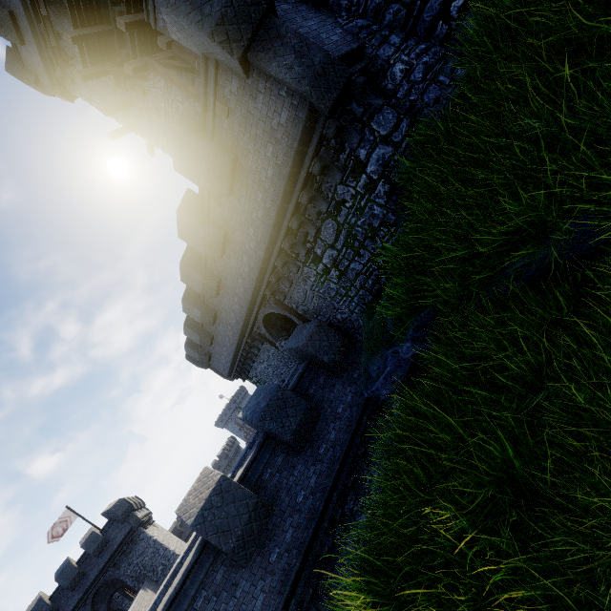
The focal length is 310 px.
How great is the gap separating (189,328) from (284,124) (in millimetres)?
13711

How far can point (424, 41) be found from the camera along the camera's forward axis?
7422 mm

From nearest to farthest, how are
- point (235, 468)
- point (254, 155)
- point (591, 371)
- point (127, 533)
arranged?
1. point (591, 371)
2. point (254, 155)
3. point (235, 468)
4. point (127, 533)

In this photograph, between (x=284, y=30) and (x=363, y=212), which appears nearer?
(x=284, y=30)

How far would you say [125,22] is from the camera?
10.1 m

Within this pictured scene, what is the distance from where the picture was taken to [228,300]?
47.0 ft

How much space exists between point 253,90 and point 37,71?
17.9m

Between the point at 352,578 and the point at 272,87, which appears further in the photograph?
the point at 272,87

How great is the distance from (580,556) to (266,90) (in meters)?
8.51

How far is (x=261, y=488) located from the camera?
8898 millimetres

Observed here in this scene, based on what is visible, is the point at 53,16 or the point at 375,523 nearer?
the point at 375,523

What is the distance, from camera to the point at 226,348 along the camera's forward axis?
61.5 ft

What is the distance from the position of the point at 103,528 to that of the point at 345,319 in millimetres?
33323

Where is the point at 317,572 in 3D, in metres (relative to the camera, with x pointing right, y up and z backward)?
(0.34, -7.63, -8.73)

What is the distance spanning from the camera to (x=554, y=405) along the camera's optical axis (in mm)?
2881

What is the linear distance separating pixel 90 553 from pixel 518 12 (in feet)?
136

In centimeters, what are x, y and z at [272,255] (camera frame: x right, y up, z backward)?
(-116, 177, -1080)

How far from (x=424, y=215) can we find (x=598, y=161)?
2159 mm

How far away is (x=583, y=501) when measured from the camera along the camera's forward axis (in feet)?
8.25

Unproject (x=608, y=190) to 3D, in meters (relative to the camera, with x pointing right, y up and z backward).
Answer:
(2.79, 1.06, -2.81)

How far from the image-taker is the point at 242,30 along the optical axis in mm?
6012

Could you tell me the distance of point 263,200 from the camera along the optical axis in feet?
29.7

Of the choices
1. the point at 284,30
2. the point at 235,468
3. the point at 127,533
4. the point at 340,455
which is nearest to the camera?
the point at 284,30
